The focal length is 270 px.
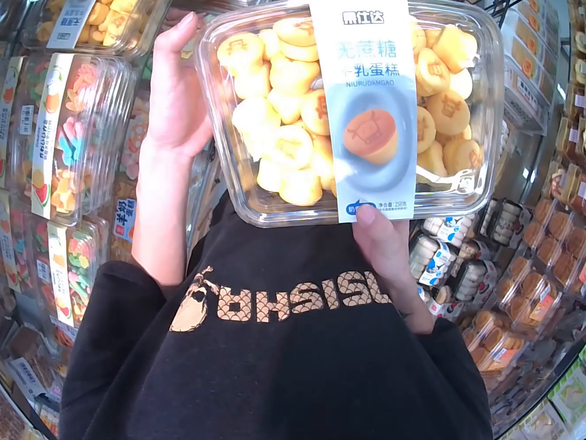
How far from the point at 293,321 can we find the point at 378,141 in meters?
0.151

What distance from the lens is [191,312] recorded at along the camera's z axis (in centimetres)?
19.3

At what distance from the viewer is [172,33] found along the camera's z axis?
122mm

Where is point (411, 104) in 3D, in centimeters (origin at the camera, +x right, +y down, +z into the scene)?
(7.8, -7.6, 15.4)

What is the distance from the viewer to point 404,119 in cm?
16.1

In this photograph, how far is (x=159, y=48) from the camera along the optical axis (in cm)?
12.6

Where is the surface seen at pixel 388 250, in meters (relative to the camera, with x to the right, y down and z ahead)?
(0.077, 0.024, 0.209)

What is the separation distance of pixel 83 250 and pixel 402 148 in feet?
1.392

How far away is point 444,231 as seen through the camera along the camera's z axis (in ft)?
2.492

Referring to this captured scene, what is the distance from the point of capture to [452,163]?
179 millimetres

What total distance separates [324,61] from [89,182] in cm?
32.6

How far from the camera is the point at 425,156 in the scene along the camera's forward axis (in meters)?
0.182

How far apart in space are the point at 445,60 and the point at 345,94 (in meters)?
0.082

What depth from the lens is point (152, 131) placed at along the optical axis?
177 millimetres

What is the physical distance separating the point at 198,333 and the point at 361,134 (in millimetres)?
183

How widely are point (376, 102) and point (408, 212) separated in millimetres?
88

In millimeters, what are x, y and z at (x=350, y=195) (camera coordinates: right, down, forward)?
(43, -18, 199)

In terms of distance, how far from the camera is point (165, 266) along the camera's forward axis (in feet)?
0.889
